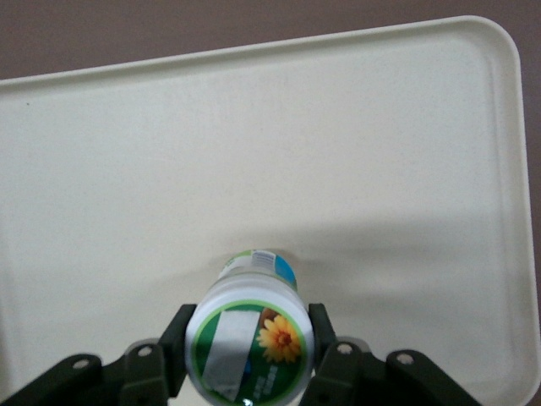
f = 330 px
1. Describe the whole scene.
A large off-white tray with a raised rim and rounded corner lies on a brownish surface. At the bottom, black gripper jaws hold a white container whose round green label shows a yellow-orange flower. Soft shadows fall across the otherwise empty tray.
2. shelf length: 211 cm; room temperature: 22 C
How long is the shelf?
211 cm
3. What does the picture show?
A gripper holds a white container with a green flower label over a pale tray.
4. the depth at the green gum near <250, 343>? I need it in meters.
0.127
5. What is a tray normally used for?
It is used for holding or carrying items.
